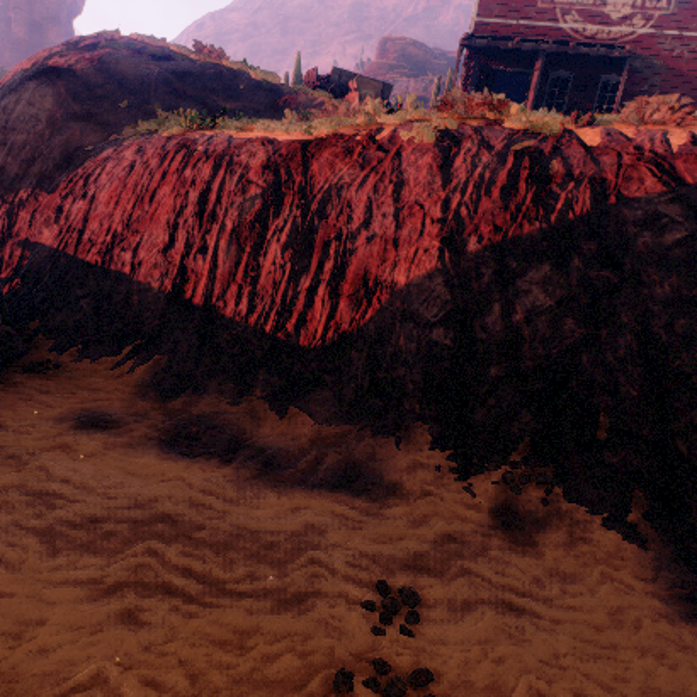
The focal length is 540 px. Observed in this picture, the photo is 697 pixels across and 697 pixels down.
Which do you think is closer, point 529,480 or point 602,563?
point 602,563

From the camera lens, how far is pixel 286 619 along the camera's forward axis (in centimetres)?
382

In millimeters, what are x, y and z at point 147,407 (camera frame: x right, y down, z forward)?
(-2912, 875, 7763)

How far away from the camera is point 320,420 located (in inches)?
301

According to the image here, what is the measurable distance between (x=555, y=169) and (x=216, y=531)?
25.3 feet

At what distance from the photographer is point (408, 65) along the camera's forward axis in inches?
2551

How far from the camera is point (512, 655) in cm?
381

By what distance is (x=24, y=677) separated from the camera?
3.02 meters

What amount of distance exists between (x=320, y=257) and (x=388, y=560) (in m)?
5.73

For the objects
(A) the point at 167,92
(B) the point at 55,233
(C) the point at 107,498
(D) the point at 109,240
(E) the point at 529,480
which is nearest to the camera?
(C) the point at 107,498

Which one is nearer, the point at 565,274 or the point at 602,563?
the point at 602,563

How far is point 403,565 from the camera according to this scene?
4796mm

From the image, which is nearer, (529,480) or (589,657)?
(589,657)

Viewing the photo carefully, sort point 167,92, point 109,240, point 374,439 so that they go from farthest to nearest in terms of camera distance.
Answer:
1. point 167,92
2. point 109,240
3. point 374,439

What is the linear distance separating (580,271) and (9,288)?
37.4 feet

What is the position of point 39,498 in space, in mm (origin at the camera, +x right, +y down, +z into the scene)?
(-2886, 1420, 4938)

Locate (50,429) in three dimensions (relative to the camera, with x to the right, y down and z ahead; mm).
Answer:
(-3655, 1011, 6545)

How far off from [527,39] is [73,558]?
23932 mm

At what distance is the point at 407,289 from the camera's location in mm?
8561

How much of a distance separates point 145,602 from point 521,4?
87.7 ft

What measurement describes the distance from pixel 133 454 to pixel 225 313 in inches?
150

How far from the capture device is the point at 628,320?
747 centimetres

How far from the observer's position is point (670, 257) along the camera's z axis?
776 centimetres
